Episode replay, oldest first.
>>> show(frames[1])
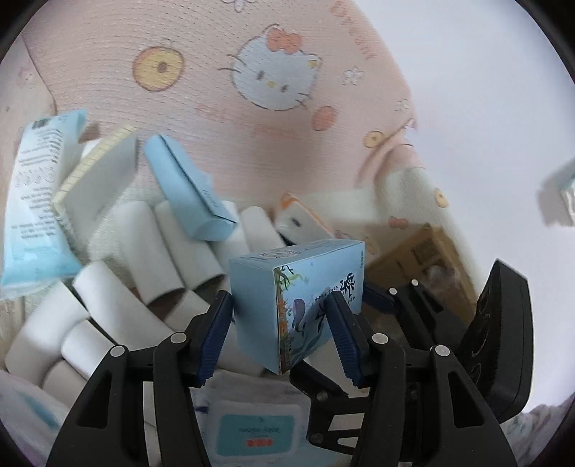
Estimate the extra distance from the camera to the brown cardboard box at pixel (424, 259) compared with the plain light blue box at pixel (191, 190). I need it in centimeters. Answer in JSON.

{"estimate_cm": 7.5}

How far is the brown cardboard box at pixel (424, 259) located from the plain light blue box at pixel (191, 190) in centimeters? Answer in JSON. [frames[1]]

{"estimate_cm": 30.9}

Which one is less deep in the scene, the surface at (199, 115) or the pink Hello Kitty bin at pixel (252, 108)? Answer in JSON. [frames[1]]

{"estimate": "surface at (199, 115)"}

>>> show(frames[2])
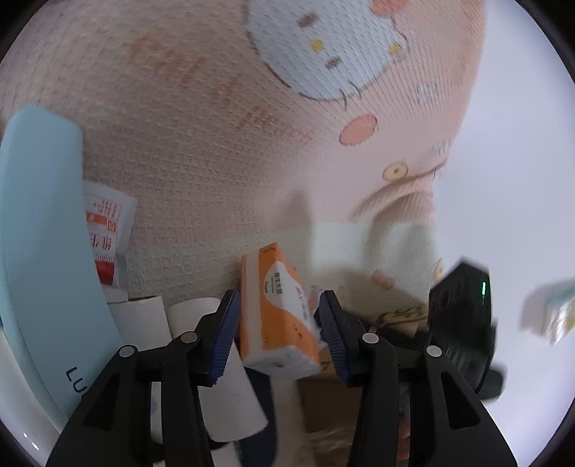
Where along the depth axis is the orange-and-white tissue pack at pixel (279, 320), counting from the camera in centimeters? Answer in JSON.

{"estimate_cm": 14.4}

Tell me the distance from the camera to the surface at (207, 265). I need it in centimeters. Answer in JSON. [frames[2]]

{"estimate_cm": 18.9}

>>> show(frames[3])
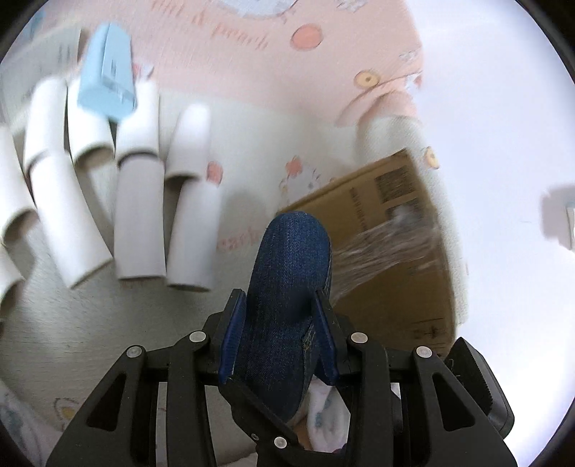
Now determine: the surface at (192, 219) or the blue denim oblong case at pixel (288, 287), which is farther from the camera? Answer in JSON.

{"estimate": "surface at (192, 219)"}

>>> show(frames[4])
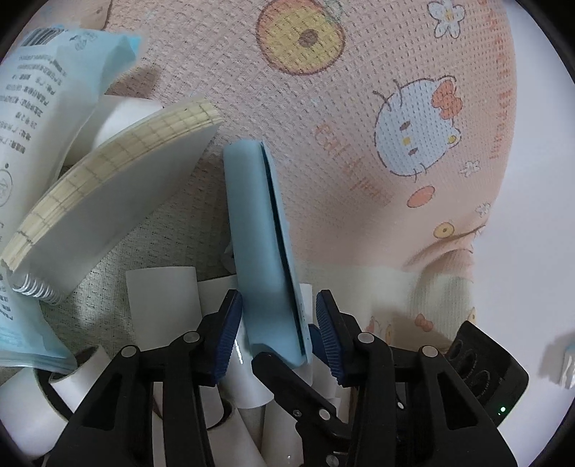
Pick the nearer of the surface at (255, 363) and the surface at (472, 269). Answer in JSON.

{"estimate": "surface at (255, 363)"}

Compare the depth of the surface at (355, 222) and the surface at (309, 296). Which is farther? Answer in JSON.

{"estimate": "surface at (355, 222)"}

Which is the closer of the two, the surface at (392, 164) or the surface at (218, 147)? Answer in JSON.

{"estimate": "surface at (218, 147)"}

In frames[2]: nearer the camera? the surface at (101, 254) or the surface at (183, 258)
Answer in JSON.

{"estimate": "surface at (101, 254)"}

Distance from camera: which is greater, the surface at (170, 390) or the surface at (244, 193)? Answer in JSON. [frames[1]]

{"estimate": "surface at (244, 193)"}

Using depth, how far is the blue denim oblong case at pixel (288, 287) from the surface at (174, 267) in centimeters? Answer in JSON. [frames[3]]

{"estimate_cm": 8.4}

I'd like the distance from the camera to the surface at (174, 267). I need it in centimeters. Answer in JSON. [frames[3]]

{"estimate_cm": 14.1}

